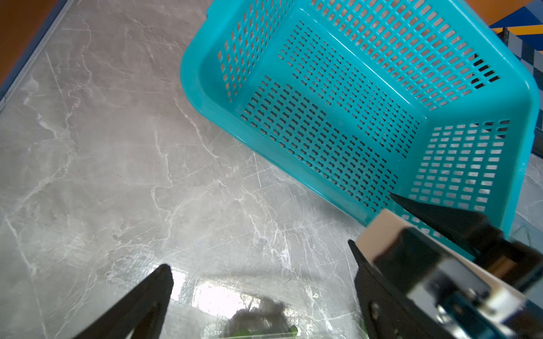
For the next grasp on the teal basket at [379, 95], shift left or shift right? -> right
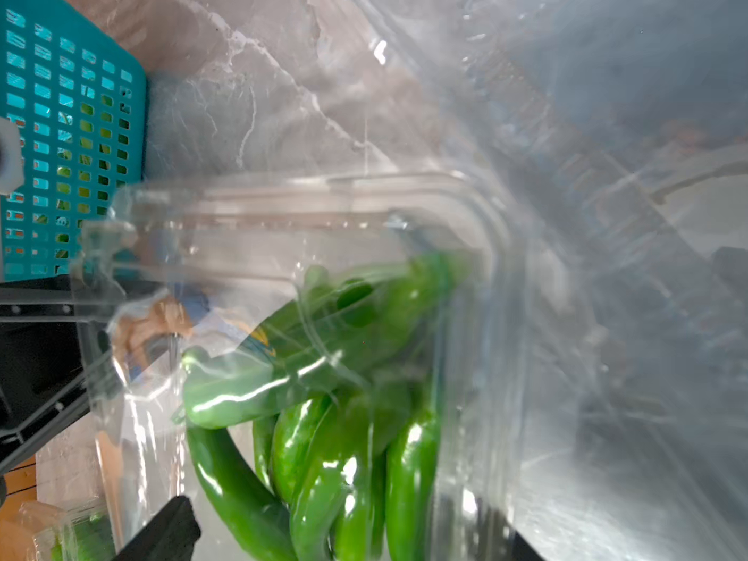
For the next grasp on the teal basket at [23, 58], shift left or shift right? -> left
